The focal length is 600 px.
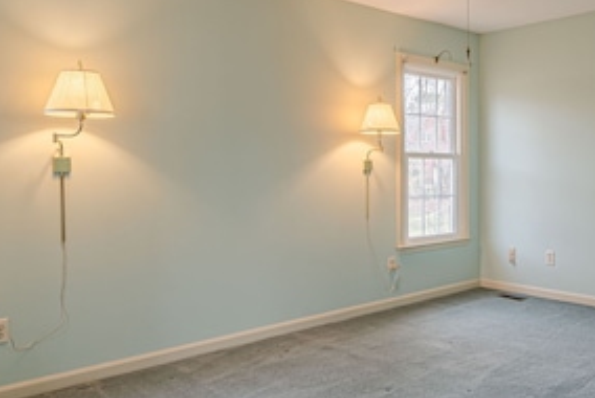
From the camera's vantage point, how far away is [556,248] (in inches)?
194

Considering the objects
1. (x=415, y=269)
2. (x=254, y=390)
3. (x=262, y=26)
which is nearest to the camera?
(x=254, y=390)

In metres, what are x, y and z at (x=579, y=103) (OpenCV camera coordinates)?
(2.41, -0.82, 4.70)

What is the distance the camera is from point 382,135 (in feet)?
15.8

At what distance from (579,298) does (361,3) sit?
10.0 ft

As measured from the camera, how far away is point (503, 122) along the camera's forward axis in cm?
535

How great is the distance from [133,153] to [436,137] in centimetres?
271

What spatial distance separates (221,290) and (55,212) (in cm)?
110

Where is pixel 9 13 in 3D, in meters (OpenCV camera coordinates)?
(-1.42, -0.97, 3.41)

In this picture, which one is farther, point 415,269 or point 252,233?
point 415,269

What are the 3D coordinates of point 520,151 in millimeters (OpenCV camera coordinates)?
(2062, -434, 5200)

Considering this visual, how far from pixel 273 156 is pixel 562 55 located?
2.67 m

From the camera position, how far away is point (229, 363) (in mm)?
3854

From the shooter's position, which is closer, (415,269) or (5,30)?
(5,30)

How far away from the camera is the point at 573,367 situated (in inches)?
131

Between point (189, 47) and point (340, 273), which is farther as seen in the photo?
point (340, 273)

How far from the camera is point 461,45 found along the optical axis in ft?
17.8

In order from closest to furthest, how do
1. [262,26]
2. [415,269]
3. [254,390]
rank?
[254,390], [262,26], [415,269]

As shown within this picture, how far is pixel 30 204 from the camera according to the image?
11.5ft

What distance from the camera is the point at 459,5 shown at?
4567 mm

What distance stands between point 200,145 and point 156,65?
1.80 feet

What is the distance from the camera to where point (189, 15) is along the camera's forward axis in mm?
3940

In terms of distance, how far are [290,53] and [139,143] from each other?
1239 millimetres
